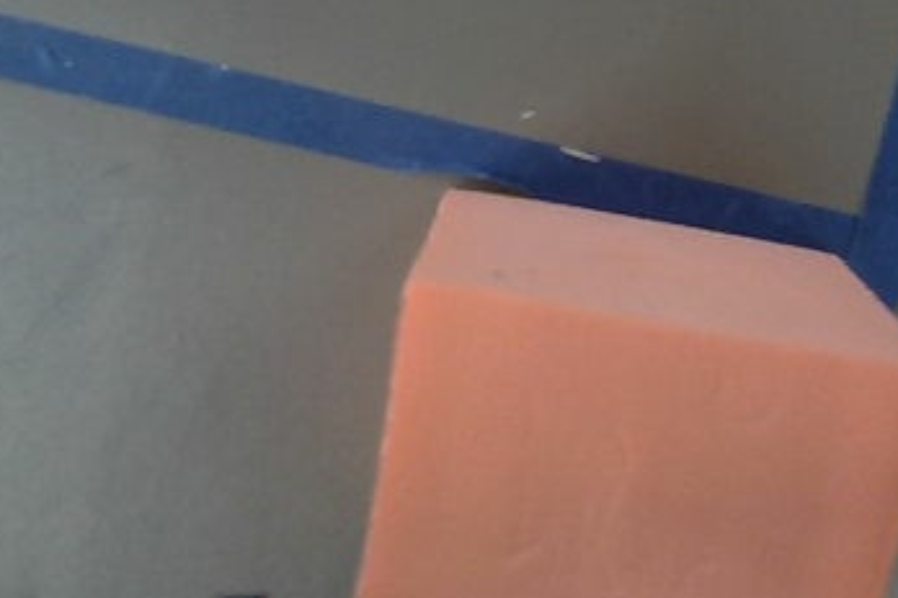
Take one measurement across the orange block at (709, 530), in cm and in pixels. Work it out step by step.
Actual size ≈ 5.8 cm
Edges: (381, 472), (892, 563)
Size in the image = sqrt((892 - 381)^2 + (563 - 472)^2) = 519 px
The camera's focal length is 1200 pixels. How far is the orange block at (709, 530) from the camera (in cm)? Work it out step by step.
Depth = focal length * actual size / size in the image = 1200 * 5.8 / 519 = 13.4 cm
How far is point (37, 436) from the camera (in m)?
0.20
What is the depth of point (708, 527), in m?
0.13
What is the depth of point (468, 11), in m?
0.18
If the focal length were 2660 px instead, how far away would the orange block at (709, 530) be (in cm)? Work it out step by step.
Depth = focal length * actual size / size in the image = 2660 * 5.8 / 519 = 29.7 cm
